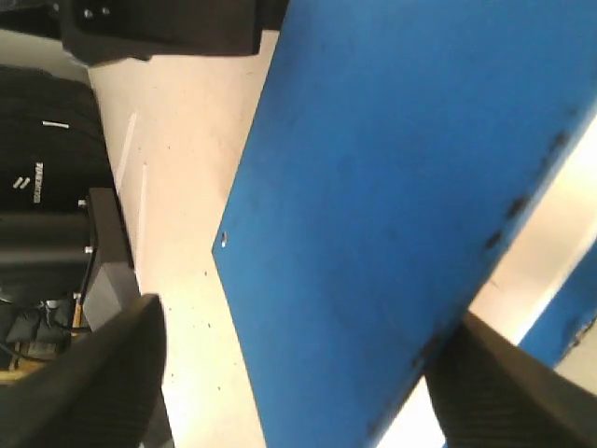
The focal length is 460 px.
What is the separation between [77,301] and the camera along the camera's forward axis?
19.78 inches

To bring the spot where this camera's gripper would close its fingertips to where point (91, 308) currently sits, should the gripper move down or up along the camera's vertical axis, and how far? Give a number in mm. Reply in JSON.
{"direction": "down", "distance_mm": 76}

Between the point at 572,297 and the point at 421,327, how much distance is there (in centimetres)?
4.6

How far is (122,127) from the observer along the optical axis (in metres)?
0.52

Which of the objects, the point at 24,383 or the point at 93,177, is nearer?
the point at 24,383

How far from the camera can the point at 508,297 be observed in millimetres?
133

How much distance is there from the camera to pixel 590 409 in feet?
0.24

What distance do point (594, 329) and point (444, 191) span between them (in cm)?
5.6

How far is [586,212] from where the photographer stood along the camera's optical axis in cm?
11.7

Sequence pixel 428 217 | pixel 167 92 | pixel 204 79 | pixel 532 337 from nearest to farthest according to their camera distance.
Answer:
pixel 428 217, pixel 532 337, pixel 204 79, pixel 167 92

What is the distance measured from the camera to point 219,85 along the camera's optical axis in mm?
305

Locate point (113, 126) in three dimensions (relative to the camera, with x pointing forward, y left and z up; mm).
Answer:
(560, 223, 95)

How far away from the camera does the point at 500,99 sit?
0.294 feet

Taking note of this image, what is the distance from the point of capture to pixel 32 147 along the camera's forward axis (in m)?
0.53

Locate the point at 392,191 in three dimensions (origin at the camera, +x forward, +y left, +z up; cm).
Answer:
(11.4, -2.4, 0.3)

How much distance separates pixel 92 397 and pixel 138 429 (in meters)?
0.03

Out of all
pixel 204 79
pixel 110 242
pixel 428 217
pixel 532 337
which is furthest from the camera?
pixel 110 242

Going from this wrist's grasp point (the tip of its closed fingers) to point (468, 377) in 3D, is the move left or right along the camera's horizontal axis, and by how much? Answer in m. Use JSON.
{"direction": "right", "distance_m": 0.035}

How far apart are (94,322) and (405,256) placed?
0.46 metres

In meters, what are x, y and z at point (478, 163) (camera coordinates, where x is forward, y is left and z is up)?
(0.093, -0.036, 0.008)

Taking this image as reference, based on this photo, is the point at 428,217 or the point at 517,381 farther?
the point at 428,217

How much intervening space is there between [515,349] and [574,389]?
1.5cm

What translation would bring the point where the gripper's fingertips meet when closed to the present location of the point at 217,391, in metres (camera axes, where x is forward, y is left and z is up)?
(0.174, 0.050, -0.087)

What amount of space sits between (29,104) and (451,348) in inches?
24.11

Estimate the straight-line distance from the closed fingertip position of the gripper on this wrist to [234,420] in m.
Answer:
0.18

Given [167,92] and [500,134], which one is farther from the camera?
[167,92]

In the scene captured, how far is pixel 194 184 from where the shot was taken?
339 millimetres
